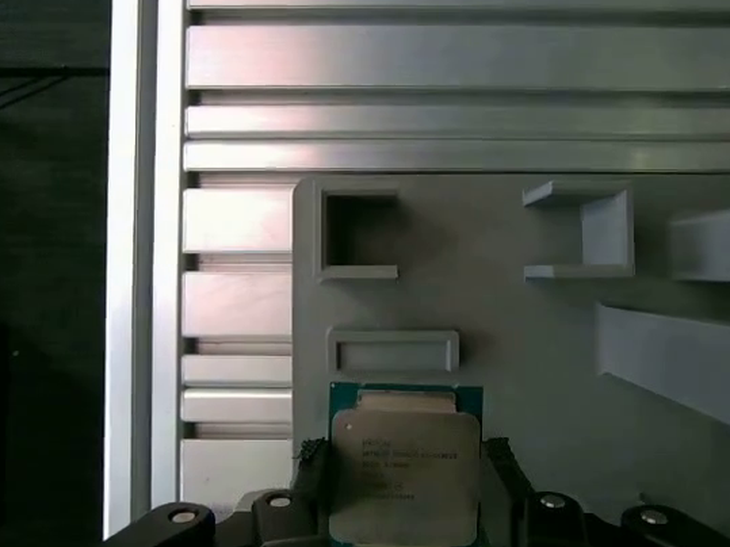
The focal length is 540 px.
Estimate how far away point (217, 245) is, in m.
0.257
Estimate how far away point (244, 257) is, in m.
0.259
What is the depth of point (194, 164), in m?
0.259
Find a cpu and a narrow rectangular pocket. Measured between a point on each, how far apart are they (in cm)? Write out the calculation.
Cpu: pixel (404, 452), depth: about 15.1 cm
Narrow rectangular pocket: pixel (393, 351), depth: about 23.7 cm
Offset in the image plane: about 1.2 cm
Depth offset = 23.7 - 15.1 = 8.6 cm
Straight-line distance = sqrt(offset in the image plane^2 + depth offset^2) = sqrt(1.2^2 + 8.6^2) = 8.7 cm
